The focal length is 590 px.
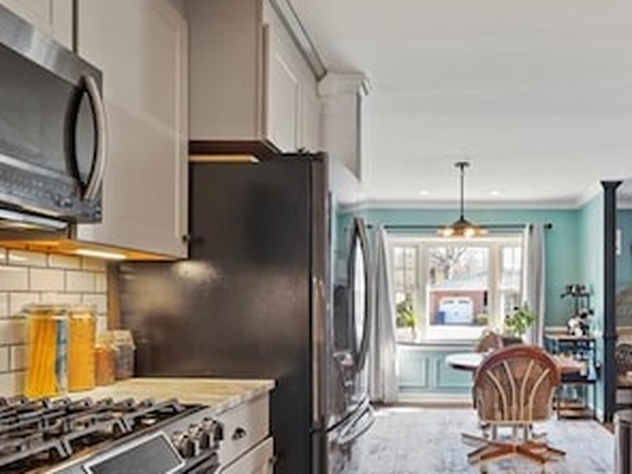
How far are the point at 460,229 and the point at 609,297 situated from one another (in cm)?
177

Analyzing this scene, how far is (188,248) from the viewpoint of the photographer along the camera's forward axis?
2.36m

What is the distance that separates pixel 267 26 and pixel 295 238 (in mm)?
793

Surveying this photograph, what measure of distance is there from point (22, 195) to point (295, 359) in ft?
3.59

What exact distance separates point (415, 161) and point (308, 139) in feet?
7.49

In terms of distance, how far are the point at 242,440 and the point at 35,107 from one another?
112 centimetres

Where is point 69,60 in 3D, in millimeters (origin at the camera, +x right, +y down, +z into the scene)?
(-581, -425, 1693)

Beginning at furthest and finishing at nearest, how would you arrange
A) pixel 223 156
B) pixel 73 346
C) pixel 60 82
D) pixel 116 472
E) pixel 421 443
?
1. pixel 421 443
2. pixel 223 156
3. pixel 73 346
4. pixel 60 82
5. pixel 116 472

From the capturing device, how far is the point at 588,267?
615 centimetres

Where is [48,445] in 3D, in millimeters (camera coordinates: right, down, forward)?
(-480, 394, 1201)

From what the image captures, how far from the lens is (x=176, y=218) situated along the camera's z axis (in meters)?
2.28

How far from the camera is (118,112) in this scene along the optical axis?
1.97m

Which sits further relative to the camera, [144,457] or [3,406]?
[3,406]

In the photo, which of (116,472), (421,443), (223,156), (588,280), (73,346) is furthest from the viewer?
(588,280)

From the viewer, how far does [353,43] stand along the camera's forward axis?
2.76m

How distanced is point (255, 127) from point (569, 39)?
138 cm

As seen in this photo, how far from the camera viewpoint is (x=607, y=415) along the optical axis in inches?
208

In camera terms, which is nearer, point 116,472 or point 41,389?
point 116,472

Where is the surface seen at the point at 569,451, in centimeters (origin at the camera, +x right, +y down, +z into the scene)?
(202, 172, 430)

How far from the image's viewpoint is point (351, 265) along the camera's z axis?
260cm

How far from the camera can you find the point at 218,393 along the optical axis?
6.45 feet

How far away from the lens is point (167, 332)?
2.34 meters
